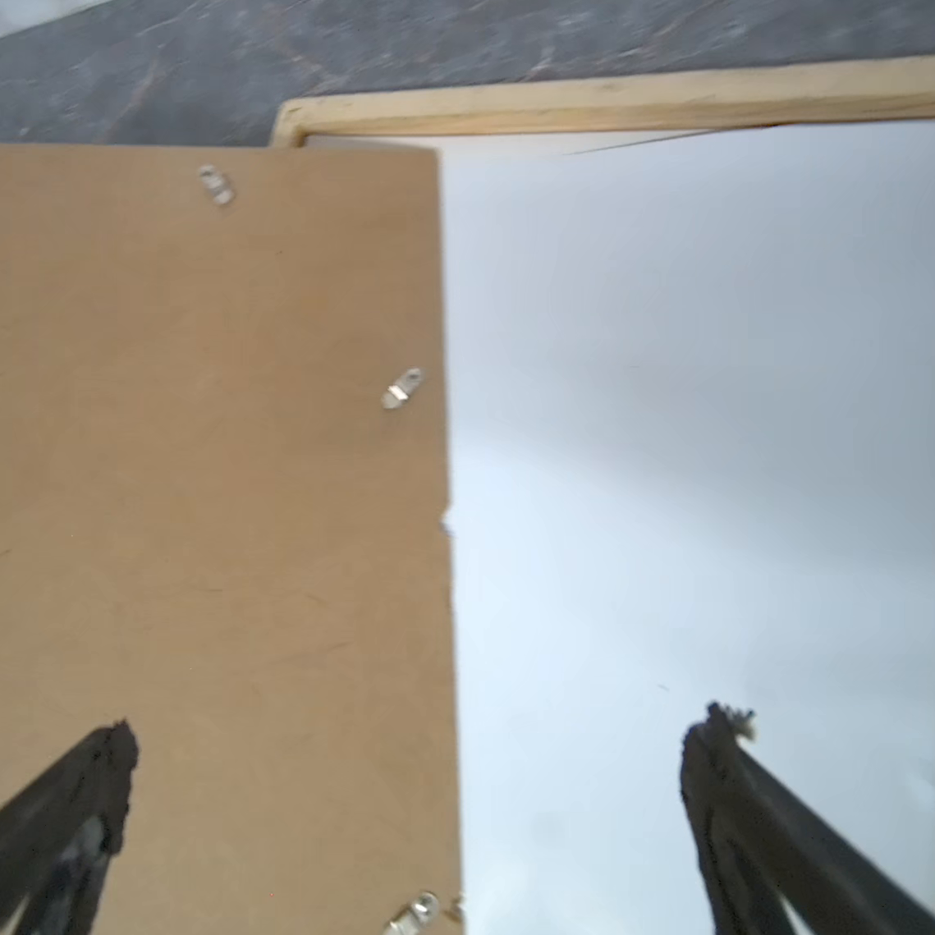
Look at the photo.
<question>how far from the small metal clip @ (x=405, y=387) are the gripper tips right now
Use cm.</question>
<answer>17.5 cm.</answer>
